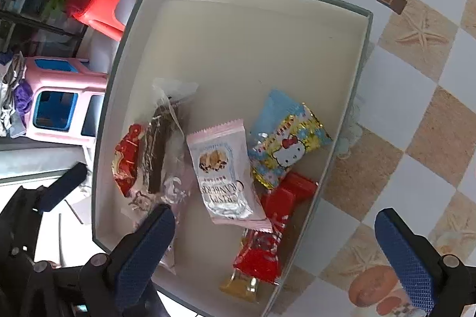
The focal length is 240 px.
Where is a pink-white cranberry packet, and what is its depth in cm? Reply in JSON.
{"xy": [220, 169], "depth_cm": 15.9}
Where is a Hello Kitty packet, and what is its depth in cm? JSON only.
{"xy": [287, 146], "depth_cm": 16.3}
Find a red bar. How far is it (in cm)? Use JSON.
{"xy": [271, 236], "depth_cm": 16.3}
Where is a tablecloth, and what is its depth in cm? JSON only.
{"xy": [428, 68], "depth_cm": 16.3}
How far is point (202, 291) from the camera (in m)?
0.201
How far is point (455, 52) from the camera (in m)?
0.155
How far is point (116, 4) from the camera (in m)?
0.677
